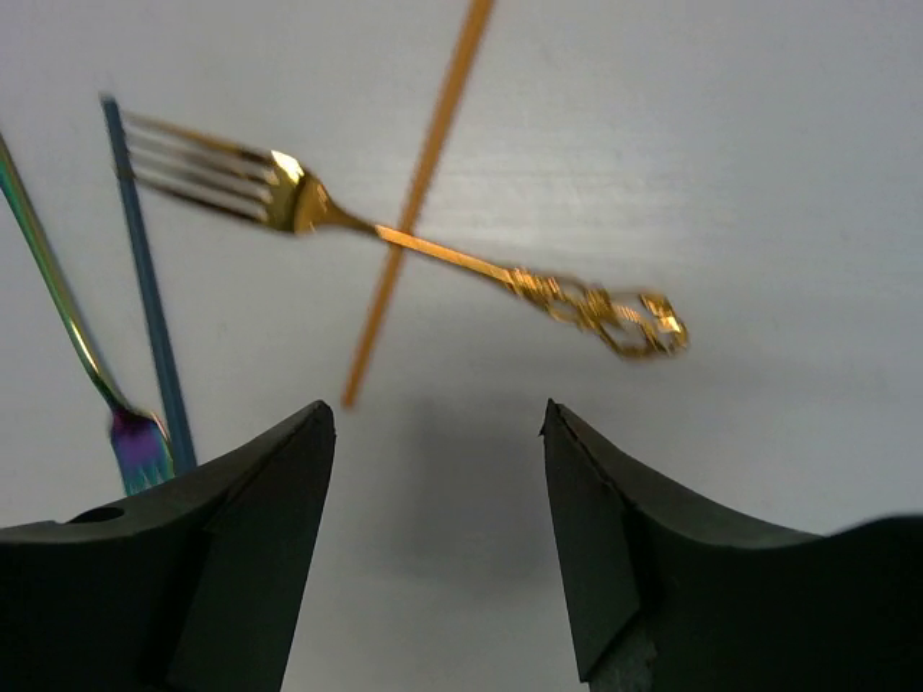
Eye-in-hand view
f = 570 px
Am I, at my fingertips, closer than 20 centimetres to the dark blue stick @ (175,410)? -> yes
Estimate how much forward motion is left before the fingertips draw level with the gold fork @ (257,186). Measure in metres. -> 0.098
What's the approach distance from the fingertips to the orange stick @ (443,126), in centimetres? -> 10.8
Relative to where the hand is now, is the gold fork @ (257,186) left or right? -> left
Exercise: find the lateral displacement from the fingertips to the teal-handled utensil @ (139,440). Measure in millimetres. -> left by 123
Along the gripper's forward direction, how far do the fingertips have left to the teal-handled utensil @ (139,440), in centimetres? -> 3.2
